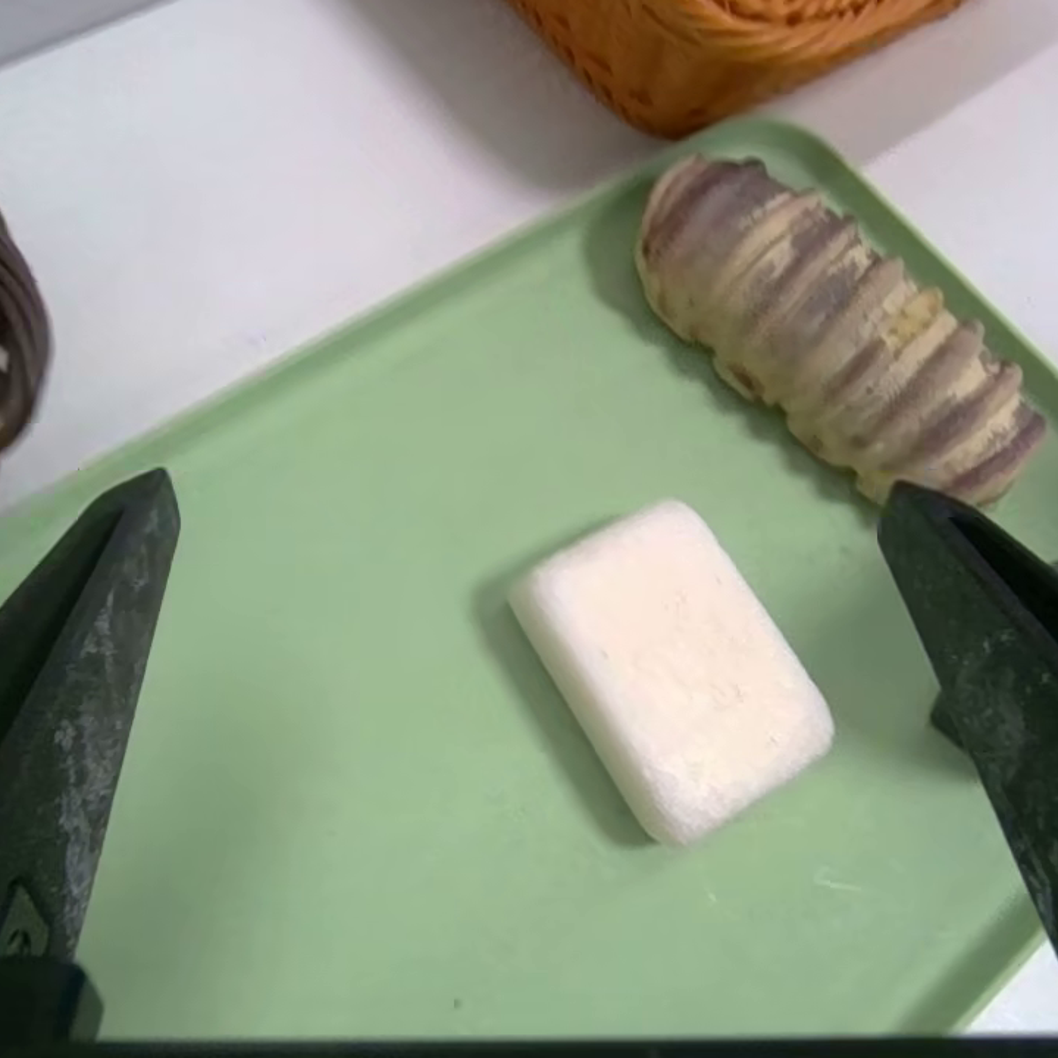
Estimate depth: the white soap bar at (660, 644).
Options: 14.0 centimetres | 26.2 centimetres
26.2 centimetres
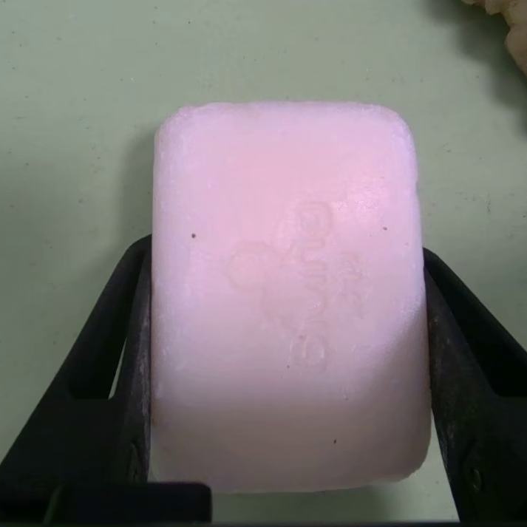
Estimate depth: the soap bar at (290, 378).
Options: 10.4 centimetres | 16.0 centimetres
10.4 centimetres
